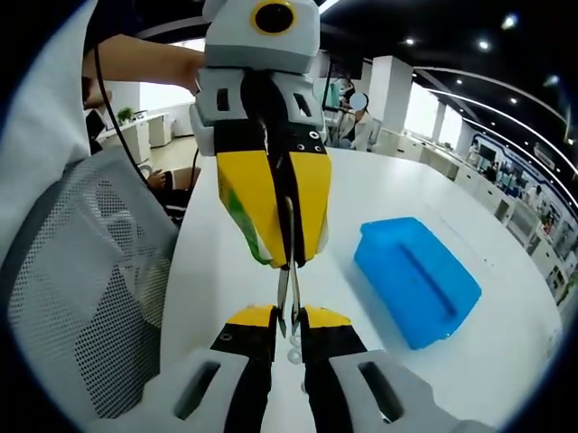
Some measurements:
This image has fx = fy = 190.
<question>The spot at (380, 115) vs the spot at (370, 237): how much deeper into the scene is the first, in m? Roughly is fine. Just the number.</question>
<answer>3.15</answer>
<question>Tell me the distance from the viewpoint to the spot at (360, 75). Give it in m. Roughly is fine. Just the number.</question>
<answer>1.31</answer>
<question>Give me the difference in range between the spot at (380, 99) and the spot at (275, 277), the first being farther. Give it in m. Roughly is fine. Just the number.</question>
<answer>3.03</answer>
